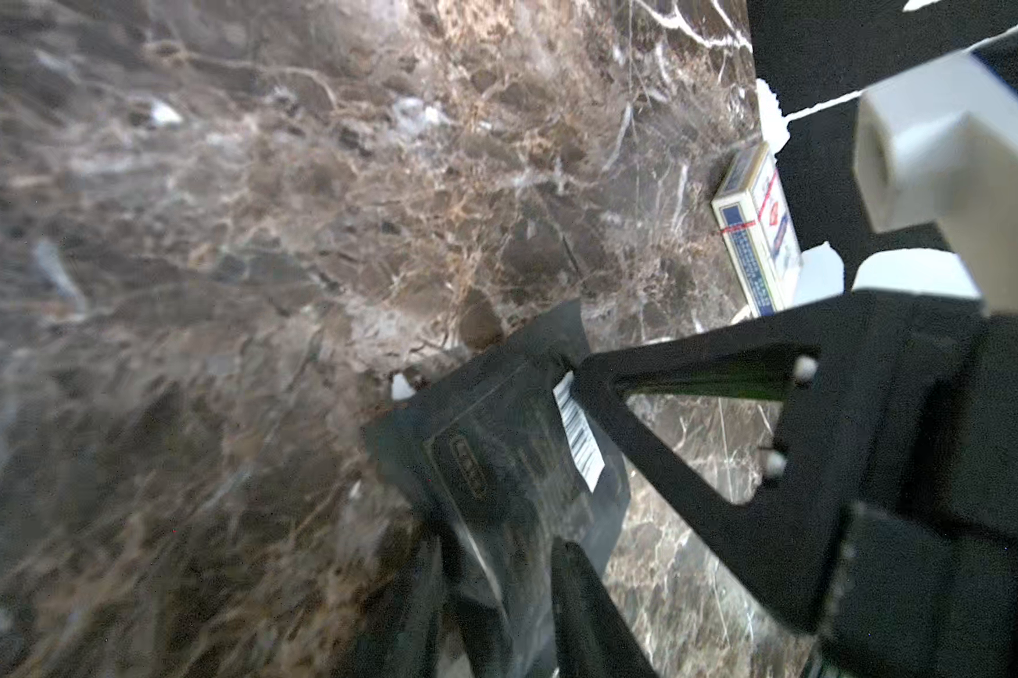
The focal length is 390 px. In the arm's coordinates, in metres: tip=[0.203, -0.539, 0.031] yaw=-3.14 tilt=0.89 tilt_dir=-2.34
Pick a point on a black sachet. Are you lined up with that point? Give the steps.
Black sachet: at (510, 470)
Going straight down, the gripper lands at: (485, 553)
Gap right in the picture ≈ 0.009 m
Gap up in the picture ≈ 0.018 m
Picture right, in the arm's axes = (cos(yaw), sin(yaw)) = (cos(-3.14), sin(-3.14)) = (-1.000, -0.002)
Picture up, in the arm's axes = (-sin(yaw), cos(yaw)) = (0.002, -1.000)
Move = gap right × picture right + gap up × picture up = 0.009 × (-1.000, -0.002) + 0.018 × (0.002, -1.000) = (-0.009, -0.018) m
Goal = tip + move = (0.203, -0.539) + (-0.009, -0.018) = (0.194, -0.557) m
Distance to move = √((-0.009)² + (-0.018)²) = 0.02012 m
Lined up (within 0.02 m)? 0.02012 ≥ 0.02, so no
